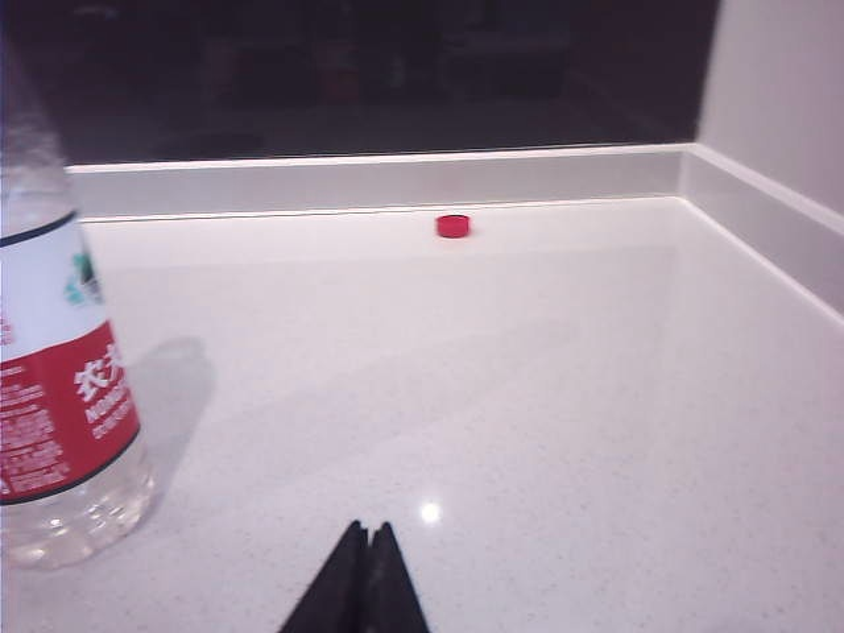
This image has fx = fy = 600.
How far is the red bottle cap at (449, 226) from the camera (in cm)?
55.0
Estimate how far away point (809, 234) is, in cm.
42.7
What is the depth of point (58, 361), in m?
0.201
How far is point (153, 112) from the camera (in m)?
0.600
